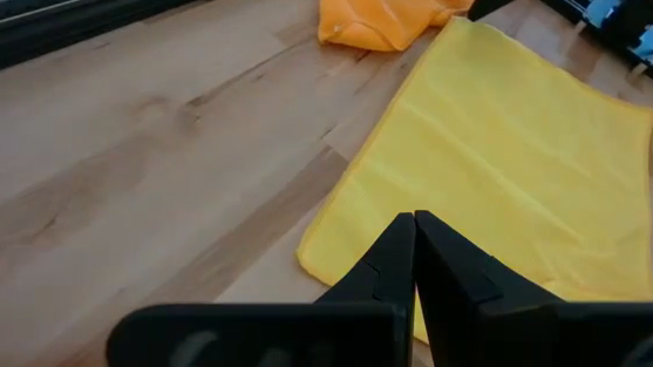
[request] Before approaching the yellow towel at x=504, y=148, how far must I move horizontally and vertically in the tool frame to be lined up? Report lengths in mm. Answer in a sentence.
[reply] To center the yellow towel at x=504, y=148 on the tool axis, the gripper moves 118 mm right and 62 mm down.
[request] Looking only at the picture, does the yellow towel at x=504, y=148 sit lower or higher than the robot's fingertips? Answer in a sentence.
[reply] In the picture, the yellow towel at x=504, y=148 appears higher than the robot's fingertips.
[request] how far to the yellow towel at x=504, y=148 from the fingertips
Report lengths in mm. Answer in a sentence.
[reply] Right now, the yellow towel at x=504, y=148 is 301 mm from the gripper tips.
